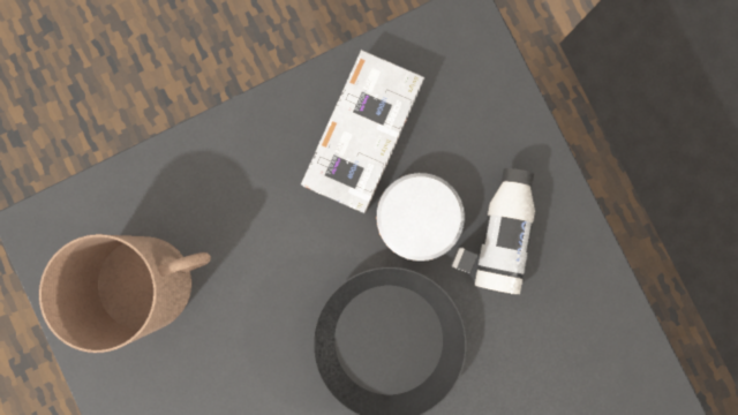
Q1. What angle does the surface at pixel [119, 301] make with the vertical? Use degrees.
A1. 90

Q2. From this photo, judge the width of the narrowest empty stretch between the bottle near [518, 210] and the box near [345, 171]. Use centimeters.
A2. 10.8

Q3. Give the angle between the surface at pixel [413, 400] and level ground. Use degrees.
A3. 54

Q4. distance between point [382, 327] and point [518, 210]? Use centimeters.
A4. 17.9

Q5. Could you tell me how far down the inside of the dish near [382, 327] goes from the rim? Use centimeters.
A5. 2.6

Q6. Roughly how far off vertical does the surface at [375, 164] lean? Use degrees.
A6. 90

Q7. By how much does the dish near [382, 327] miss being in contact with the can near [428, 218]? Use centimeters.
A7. 1.0

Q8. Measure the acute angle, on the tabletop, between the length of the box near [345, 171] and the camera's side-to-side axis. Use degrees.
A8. 66

